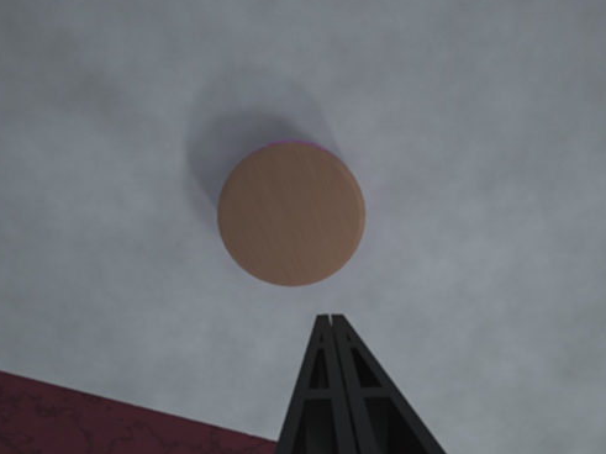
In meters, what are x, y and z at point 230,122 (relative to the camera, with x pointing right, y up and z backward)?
(-0.044, 0.064, -0.245)

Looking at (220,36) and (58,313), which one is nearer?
(220,36)

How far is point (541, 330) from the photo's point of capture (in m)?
0.287

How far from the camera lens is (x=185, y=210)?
25.9 centimetres

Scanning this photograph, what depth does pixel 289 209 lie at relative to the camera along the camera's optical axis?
0.736 feet

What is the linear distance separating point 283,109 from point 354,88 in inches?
1.75

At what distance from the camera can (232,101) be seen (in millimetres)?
242

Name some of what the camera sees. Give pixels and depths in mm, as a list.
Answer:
- can (291,214): 225 mm

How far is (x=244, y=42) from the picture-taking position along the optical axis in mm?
233

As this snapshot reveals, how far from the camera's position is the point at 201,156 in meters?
0.250

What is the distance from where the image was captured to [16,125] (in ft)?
0.798

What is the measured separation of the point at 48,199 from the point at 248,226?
0.136 metres

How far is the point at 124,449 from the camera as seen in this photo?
1.138 m

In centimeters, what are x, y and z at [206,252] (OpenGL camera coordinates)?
(-6.4, -1.7, -26.7)

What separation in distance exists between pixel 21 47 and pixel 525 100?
29.8 cm

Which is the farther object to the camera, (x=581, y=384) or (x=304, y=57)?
(x=581, y=384)

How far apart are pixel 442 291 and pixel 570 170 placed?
0.365ft
